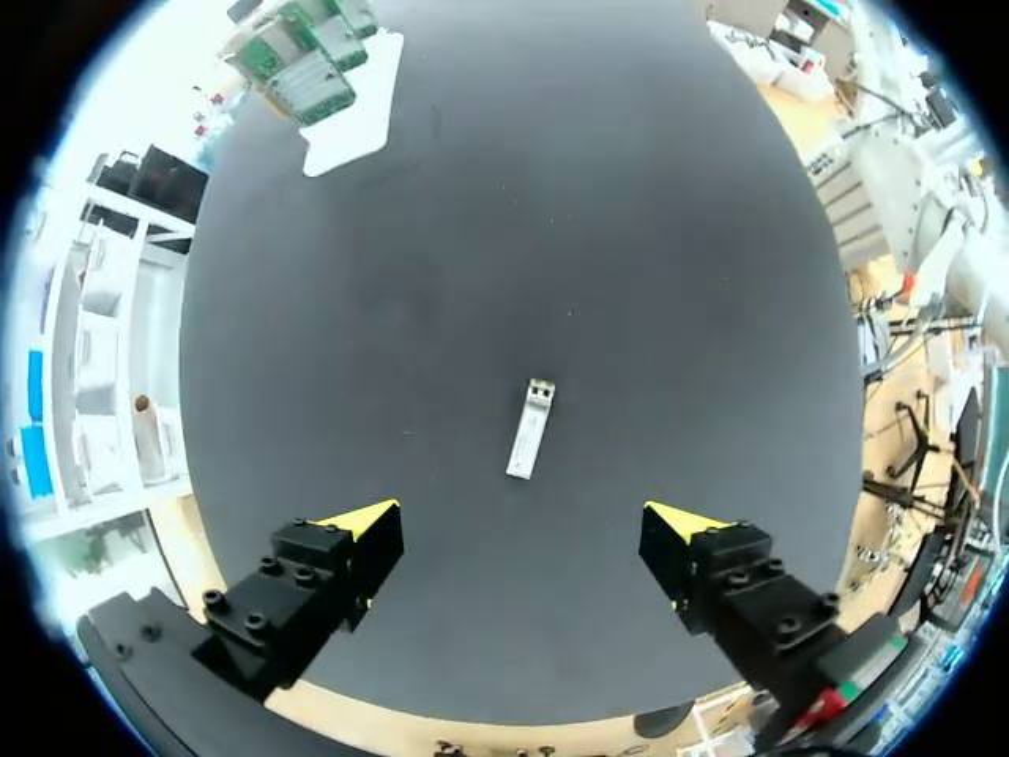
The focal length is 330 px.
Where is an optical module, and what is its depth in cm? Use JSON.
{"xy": [532, 428], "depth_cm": 18.3}
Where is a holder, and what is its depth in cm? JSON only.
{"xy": [350, 141], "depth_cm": 20.4}
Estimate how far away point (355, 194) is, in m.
0.205
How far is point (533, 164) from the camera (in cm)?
19.3
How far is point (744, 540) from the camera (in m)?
0.065
